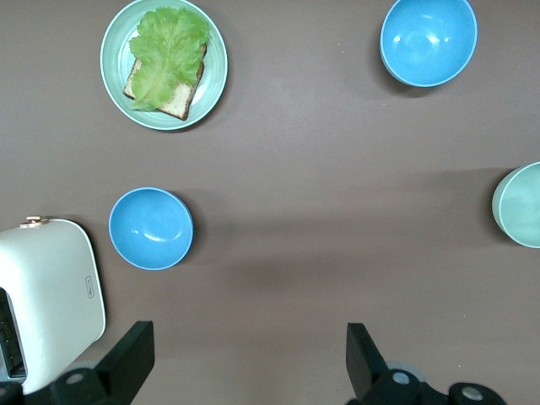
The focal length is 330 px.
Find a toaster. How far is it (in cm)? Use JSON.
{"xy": [51, 299], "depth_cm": 45.7}
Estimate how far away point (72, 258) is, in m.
0.514
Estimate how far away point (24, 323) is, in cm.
42.5
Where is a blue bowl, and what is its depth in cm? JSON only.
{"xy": [428, 35], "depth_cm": 49.2}
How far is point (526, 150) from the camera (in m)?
0.524
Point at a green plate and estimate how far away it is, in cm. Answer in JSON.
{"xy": [116, 59], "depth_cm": 51.4}
